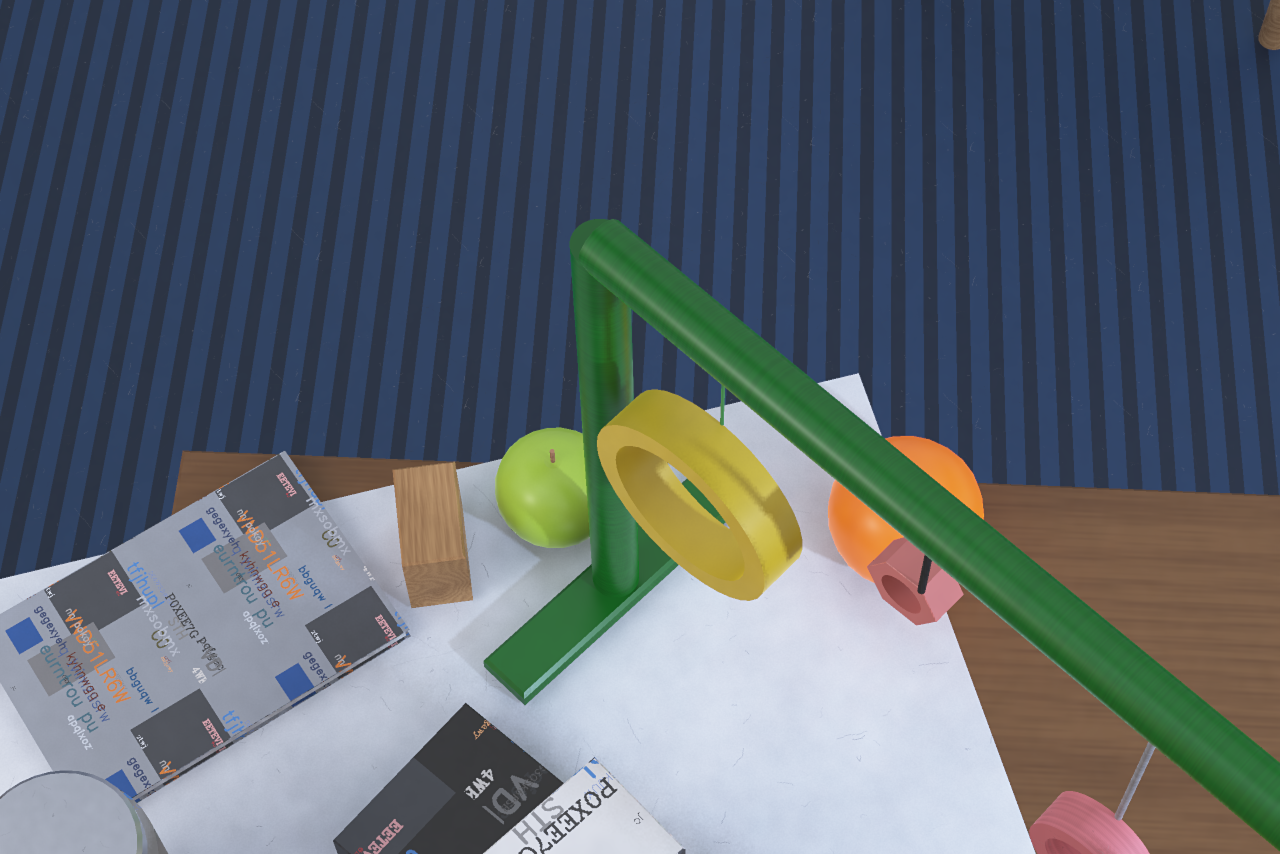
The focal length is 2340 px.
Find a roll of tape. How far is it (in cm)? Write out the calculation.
Location: (719, 481)
Edges: (620, 412), (779, 575)
Span in pixels = sqrt((779 - 620)**2 + (575 - 412)**2) = 228 px
Actual span ~ 9.6 cm
Distance = focal length * actual span / span in pixels = 2340 * 9.6 / 228 = 98.5 cm
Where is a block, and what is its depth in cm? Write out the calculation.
Location: (432, 535)
Edges: (424, 465), (440, 604)
Span in pixels = sqrt((440 - 424)**2 + (604 - 465)**2) = 140 px
Actual span ~ 7.3 cm
Distance = focal length * actual span / span in pixels = 2340 * 7.3 / 140 = 122.0 cm
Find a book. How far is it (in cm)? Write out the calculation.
Location: (194, 633)
Edges: (30, 732), (346, 539)
Span in pixels = sqrt((346 - 30)**2 + (732 - 539)**2) = 370 px
Actual span ~ 18.6 cm
Distance = focal length * actual span / span in pixels = 2340 * 18.6 / 370 = 117.6 cm
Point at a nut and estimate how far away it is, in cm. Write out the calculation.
Location: (904, 582)
Edges: (878, 555), (945, 611)
Span in pixels = sqrt((945 - 878)**2 + (611 - 555)**2) = 87 px
Actual span ~ 3.5 cm
Distance = focal length * actual span / span in pixels = 2340 * 3.5 / 87 = 94.1 cm
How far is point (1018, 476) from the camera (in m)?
2.124
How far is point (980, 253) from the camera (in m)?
2.245
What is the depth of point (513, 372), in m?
2.185
